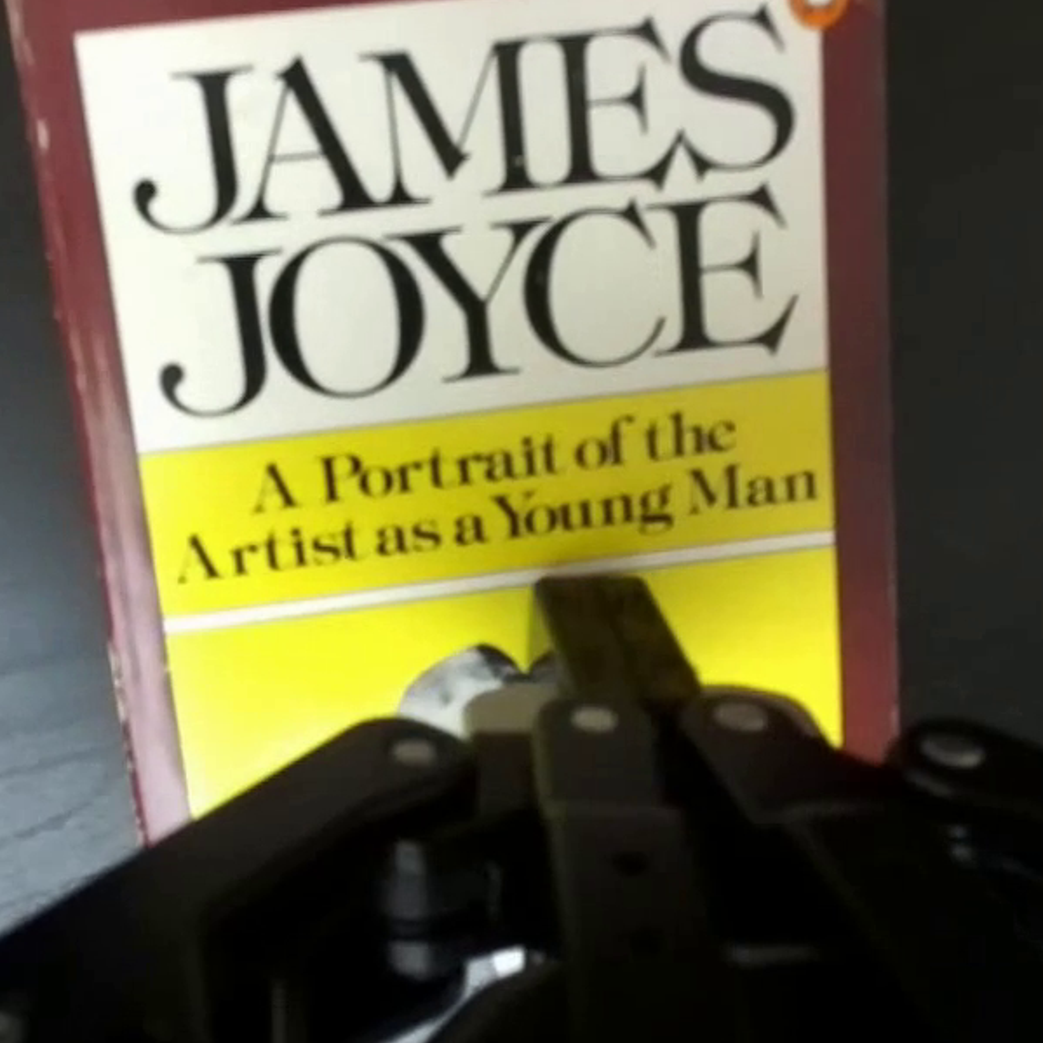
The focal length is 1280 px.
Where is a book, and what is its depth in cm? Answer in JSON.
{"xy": [457, 145], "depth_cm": 15.7}
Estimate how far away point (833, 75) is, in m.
0.160
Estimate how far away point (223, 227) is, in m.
0.156
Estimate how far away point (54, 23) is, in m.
0.150
